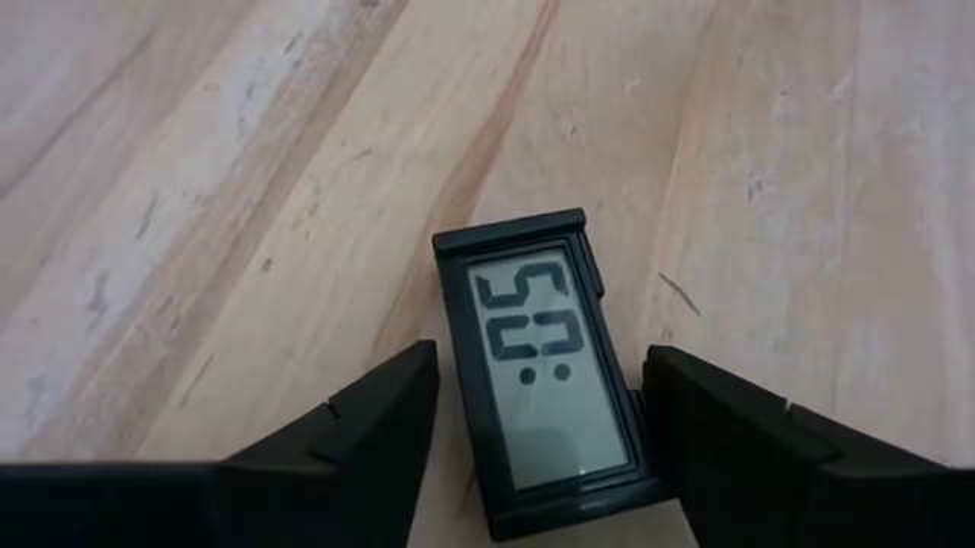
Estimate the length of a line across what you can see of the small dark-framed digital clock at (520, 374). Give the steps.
True span ≈ 3.2 cm
Edges: (460, 389), (614, 352)
Span in the image = √((614 - 460)² + (389 - 352)²) = 158 px
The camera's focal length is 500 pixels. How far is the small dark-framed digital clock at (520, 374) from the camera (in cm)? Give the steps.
Distance = focal length · true span / span in the image = 500 · 3.2 / 158 = 10.1 cm
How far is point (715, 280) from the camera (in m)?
0.120
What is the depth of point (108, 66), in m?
0.139
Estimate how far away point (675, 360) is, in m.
0.093
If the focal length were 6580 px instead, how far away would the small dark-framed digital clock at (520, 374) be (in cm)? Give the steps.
Distance = focal length · true span / span in the image = 6580 · 3.2 / 158 = 133.3 cm
